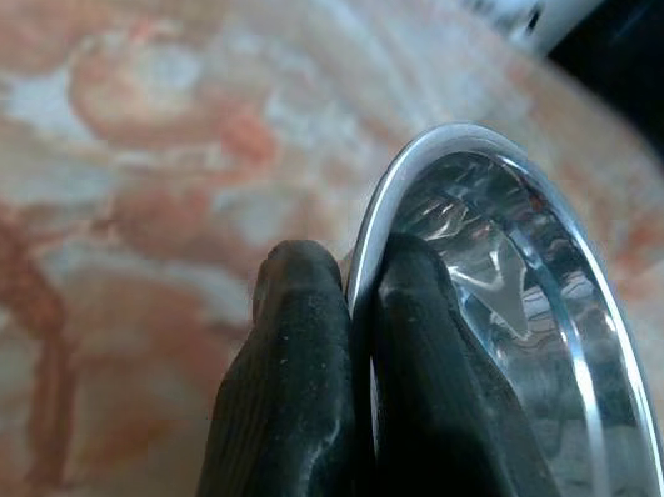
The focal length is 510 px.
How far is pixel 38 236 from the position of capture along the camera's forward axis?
0.540 ft

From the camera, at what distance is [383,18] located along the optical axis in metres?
0.53

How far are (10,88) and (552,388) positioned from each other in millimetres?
240

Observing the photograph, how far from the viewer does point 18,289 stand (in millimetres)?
151

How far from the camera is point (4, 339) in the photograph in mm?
141

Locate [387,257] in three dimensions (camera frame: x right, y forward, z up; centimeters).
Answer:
(0.9, 9.0, -0.2)

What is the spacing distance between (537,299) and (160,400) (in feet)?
0.45

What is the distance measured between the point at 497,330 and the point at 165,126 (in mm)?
169

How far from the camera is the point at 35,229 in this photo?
16.5cm

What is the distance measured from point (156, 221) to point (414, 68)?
0.36 metres

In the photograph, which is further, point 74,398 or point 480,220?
point 480,220

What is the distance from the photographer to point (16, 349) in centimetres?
14.1

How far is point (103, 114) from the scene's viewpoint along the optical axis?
0.21 m

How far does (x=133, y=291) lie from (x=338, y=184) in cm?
14.3

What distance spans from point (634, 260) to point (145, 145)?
49.8cm

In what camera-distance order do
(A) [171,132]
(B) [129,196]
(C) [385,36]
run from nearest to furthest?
(B) [129,196] < (A) [171,132] < (C) [385,36]

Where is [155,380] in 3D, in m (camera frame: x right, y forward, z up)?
(-0.057, 0.160, -0.042)

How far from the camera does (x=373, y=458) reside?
0.07 metres

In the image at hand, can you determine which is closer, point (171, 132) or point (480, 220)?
point (480, 220)

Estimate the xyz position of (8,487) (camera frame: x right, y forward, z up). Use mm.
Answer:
(-80, 122, -59)

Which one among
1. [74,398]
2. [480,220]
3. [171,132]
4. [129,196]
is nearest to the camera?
[74,398]

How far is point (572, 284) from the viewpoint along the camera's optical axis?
0.19 metres

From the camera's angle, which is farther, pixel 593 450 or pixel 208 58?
pixel 208 58
